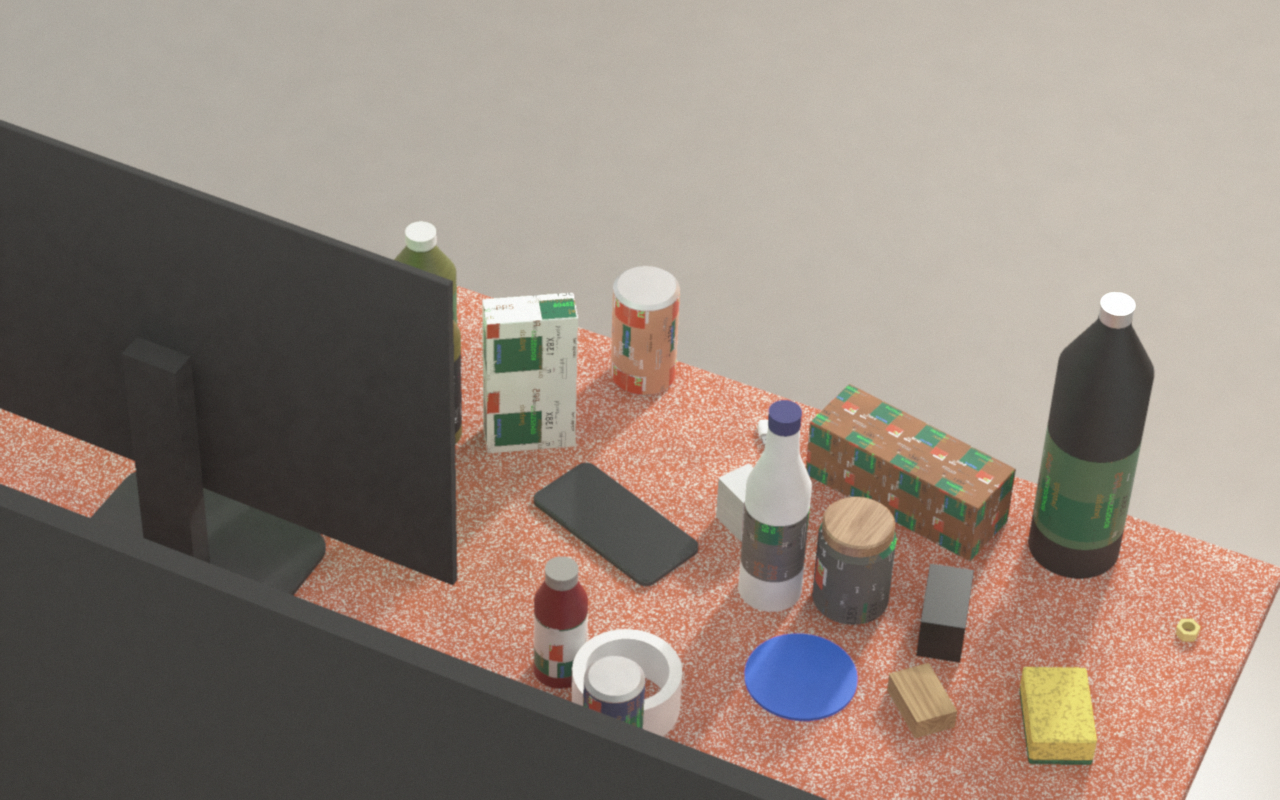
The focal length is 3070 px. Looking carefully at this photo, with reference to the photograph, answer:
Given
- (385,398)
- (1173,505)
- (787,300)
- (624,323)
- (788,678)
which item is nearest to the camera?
(385,398)

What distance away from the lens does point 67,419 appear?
2.85 meters

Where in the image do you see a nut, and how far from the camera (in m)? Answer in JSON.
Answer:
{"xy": [1190, 626], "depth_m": 2.878}

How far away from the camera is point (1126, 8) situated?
4.64m

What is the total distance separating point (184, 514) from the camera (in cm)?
280.9

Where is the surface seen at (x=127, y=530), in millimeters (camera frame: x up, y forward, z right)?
(-124, 2919, -487)

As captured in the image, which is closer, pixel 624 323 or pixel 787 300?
pixel 624 323

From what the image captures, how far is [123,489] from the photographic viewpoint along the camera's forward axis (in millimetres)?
2959

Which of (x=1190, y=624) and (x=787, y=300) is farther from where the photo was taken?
(x=787, y=300)

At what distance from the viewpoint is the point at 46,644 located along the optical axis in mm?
2419

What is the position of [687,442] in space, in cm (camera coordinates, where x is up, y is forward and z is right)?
(-4.2, 304.3, 4.7)

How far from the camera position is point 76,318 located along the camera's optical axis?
274.4 centimetres

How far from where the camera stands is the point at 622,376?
3.08 m

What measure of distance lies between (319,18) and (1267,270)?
56.53 inches

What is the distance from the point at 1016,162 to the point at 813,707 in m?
1.73

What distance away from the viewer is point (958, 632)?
9.233 ft

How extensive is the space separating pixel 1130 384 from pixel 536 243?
1.57 meters

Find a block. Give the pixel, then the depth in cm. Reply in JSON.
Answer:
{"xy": [921, 700], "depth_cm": 277.7}

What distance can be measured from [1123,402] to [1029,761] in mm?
333
